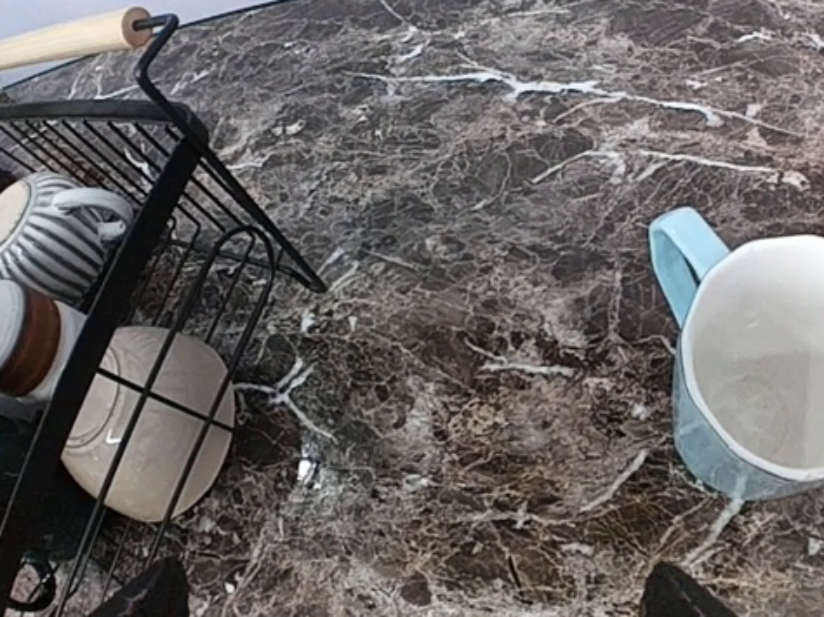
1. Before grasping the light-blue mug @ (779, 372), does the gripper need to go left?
no
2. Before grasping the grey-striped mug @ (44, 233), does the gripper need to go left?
yes
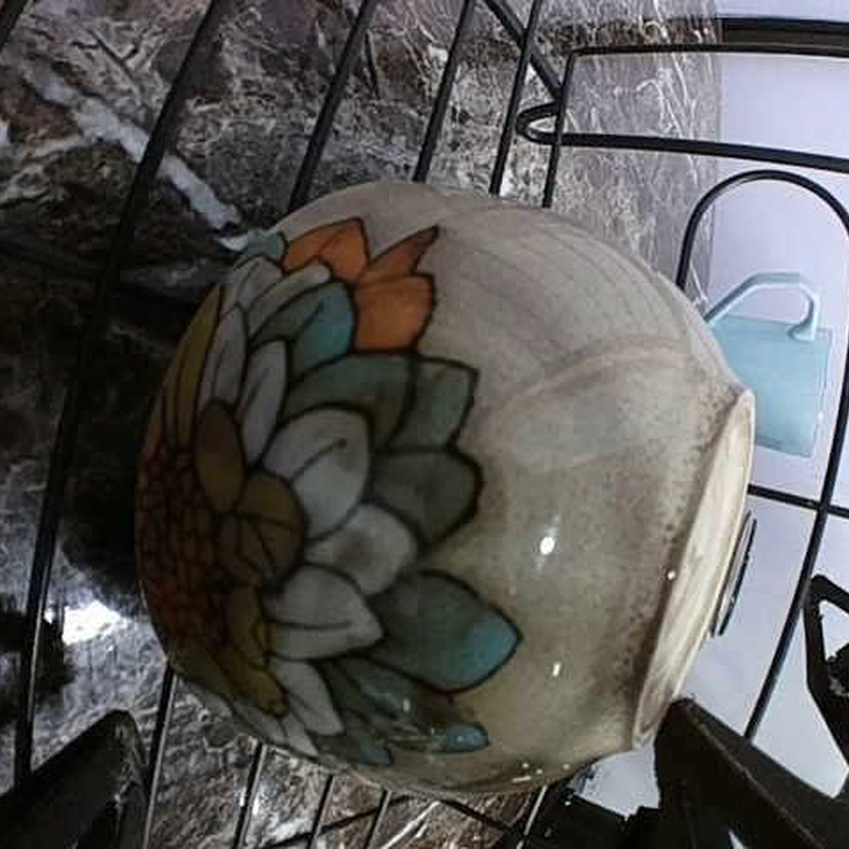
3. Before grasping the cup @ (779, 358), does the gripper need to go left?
no
